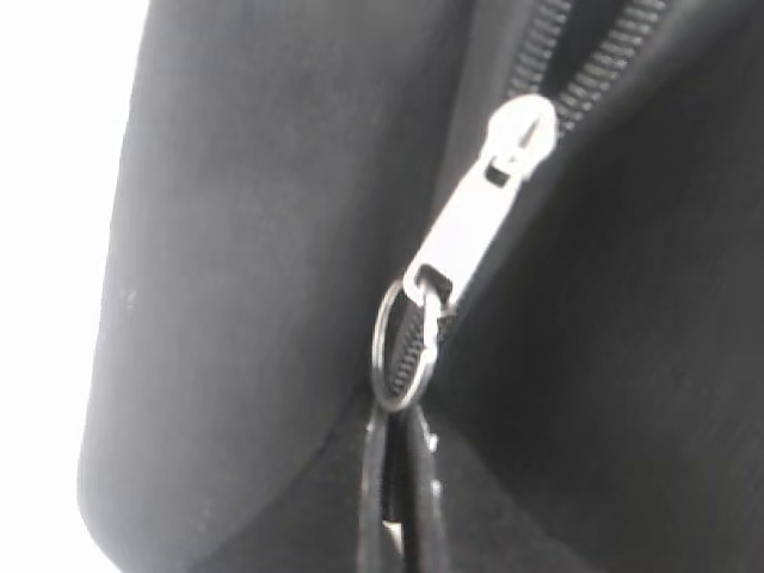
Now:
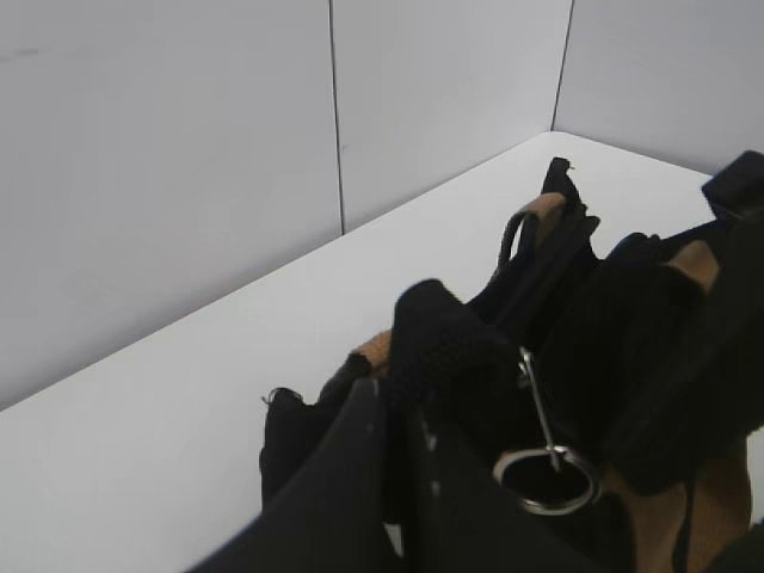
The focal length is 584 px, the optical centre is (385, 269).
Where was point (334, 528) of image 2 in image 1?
on the gripper
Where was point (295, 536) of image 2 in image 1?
on the gripper
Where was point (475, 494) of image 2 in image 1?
on the gripper
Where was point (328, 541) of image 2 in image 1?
on the gripper
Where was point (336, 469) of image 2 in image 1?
on the gripper
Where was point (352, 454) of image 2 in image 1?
on the gripper
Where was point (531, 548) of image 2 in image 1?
on the gripper
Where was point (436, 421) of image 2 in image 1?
on the gripper
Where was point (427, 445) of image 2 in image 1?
on the gripper
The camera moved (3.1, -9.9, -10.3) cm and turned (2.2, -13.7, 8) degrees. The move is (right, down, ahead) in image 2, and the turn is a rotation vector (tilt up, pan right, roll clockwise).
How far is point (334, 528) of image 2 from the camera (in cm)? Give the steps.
Match in image 1: it moves with the camera, so can't triangulate
Depth by eye ≈ 6.9 cm
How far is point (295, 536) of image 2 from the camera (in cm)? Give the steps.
Match in image 1: it moves with the camera, so can't triangulate
Depth by eye ≈ 6.7 cm
